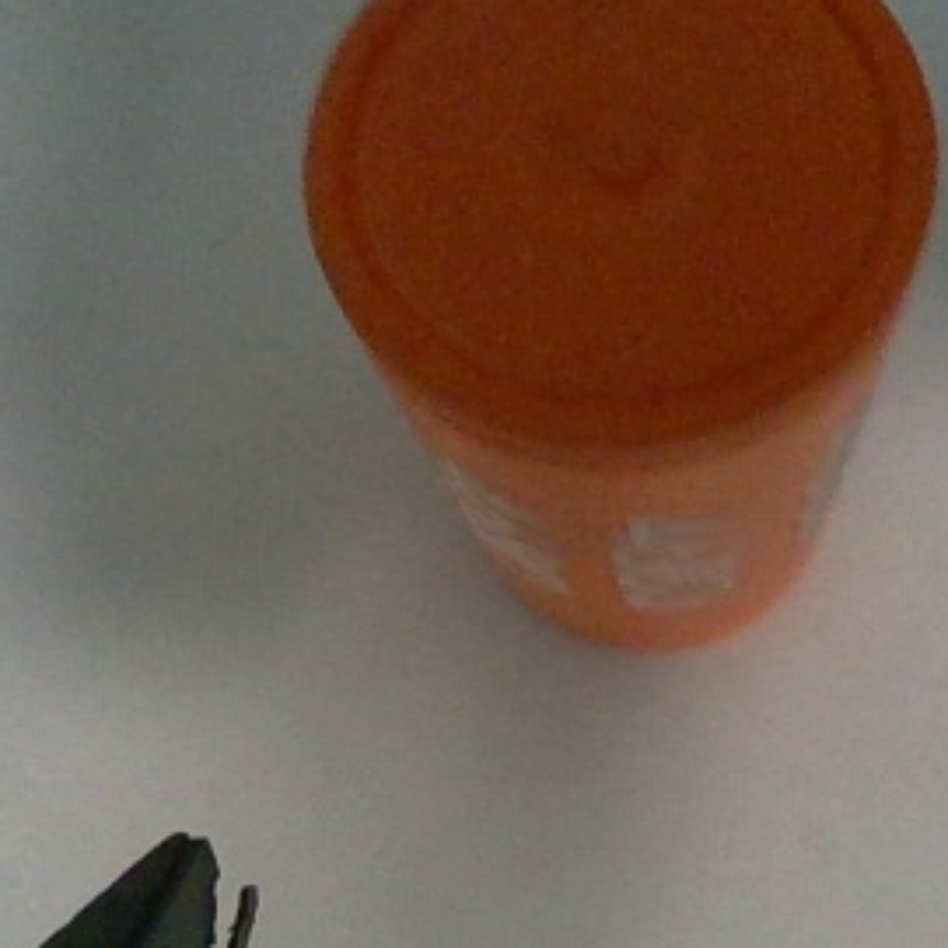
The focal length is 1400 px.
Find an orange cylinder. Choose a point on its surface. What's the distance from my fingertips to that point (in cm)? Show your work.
Where the fingertips would meet: at (719, 848), depth ≈ 10.0 cm
Orange cylinder: at (620, 152), depth ≈ 10.1 cm
Forward = object depth − fingertip depth = 10.1 − 10.0 = 0.1 cm
Right of the fingertips ≈ -0.7 cm
Down from the fingertips ≈ -5.0 cm
Distance = √(forward² + right² + down²) = √(0.1² + (-0.7)² + (-5.0)²) = 5.0 cm
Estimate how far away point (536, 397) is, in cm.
9.7
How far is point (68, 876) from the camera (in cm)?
16.8
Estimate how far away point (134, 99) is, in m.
0.196
